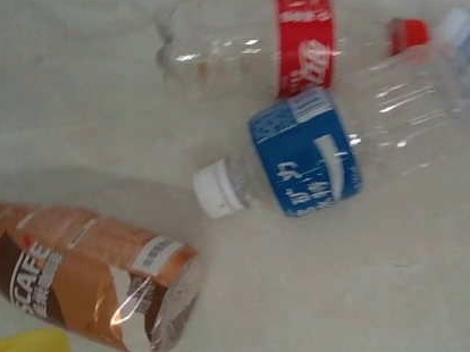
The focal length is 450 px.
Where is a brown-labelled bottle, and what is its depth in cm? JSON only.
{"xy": [72, 278], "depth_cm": 20.3}
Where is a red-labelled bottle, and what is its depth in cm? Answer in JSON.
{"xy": [303, 40], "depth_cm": 24.0}
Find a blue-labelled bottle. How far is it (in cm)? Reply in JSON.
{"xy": [309, 169], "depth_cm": 22.7}
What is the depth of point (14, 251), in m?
0.210
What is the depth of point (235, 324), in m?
0.260
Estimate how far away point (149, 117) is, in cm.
28.5
